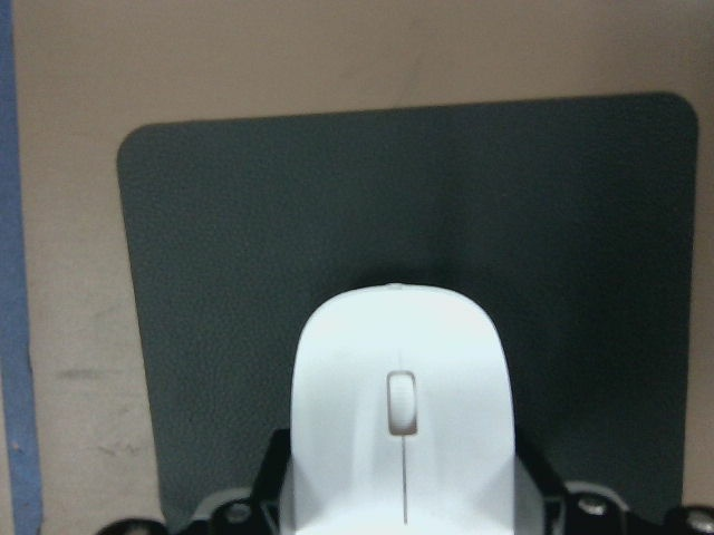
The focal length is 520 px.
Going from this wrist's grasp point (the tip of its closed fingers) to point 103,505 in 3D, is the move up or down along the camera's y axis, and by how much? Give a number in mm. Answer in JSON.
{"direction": "down", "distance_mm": 20}

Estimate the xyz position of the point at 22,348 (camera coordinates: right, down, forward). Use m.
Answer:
(-0.104, 0.025, 0.160)

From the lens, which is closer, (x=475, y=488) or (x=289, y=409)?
(x=475, y=488)

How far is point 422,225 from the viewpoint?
154 mm

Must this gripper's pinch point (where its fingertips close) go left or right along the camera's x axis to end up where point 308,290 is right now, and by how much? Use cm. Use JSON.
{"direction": "left", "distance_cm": 2.7}

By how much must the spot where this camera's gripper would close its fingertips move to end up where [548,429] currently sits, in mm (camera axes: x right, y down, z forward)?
(48, -6, 3)

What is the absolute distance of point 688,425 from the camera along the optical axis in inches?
6.46

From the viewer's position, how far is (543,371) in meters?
0.160

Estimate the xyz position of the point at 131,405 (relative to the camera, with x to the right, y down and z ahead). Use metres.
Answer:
(-0.072, 0.043, 0.163)

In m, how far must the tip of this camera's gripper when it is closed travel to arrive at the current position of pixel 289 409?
0.036

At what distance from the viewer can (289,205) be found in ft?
0.501

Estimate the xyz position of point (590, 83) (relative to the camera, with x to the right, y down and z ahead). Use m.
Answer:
(0.066, -0.053, 0.148)

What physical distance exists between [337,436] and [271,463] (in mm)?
18

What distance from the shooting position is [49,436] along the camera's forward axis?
0.164 metres

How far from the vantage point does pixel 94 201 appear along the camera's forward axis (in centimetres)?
15.3

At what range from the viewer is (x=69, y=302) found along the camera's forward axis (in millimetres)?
157

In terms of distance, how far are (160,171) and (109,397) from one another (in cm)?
7.2

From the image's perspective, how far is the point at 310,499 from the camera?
134 millimetres

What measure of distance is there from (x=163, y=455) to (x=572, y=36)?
0.176 meters

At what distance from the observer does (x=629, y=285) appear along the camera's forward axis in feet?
0.514

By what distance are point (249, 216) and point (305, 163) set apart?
0.075ft

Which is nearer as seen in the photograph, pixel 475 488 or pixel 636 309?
pixel 475 488

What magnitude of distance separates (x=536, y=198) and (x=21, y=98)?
15.2 cm

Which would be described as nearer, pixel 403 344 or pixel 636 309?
pixel 403 344

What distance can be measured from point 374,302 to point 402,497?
50 mm
